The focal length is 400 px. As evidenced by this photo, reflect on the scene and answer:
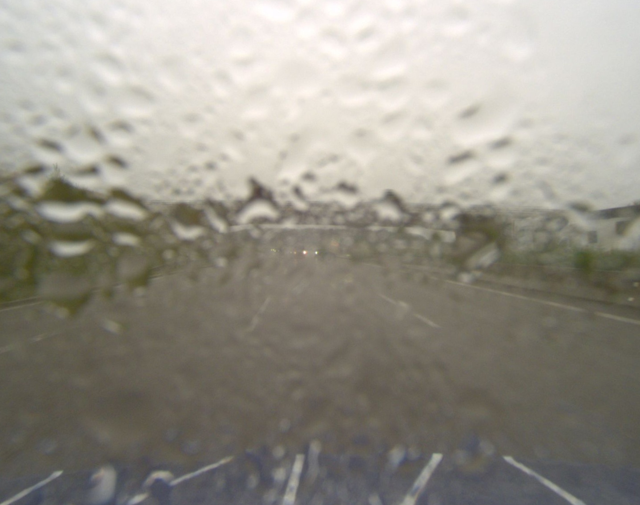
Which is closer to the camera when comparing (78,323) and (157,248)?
(78,323)

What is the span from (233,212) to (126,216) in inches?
936

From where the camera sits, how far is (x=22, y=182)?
110 ft

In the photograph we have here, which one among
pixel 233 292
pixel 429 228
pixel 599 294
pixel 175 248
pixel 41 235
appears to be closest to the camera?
pixel 599 294

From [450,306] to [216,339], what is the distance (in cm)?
698

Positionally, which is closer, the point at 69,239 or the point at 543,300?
the point at 543,300

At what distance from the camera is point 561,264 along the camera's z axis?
13.2 metres

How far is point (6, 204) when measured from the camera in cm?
2615

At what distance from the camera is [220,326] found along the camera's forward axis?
29.0 ft

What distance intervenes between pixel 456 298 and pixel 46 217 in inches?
1154

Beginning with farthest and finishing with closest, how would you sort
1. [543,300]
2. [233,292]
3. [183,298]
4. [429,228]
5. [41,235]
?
[429,228] → [41,235] → [233,292] → [183,298] → [543,300]

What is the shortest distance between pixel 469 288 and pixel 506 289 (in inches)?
78.5

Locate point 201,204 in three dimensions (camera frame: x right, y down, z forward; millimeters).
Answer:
(-20486, -8245, 68323)

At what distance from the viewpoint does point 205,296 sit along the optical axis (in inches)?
585

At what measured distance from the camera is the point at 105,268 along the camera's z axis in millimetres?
27490

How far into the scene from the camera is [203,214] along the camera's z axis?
6948 centimetres

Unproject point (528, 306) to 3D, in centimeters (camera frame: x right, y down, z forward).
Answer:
(566, 149, 1138)

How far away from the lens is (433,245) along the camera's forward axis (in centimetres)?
2737

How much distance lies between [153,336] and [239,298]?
5.87 meters

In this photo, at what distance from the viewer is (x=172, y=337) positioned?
7754 millimetres

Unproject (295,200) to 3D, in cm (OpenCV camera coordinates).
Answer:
(-447, -863, 6745)

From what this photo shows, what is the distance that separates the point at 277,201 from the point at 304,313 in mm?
58648

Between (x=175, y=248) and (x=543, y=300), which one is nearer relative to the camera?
(x=543, y=300)
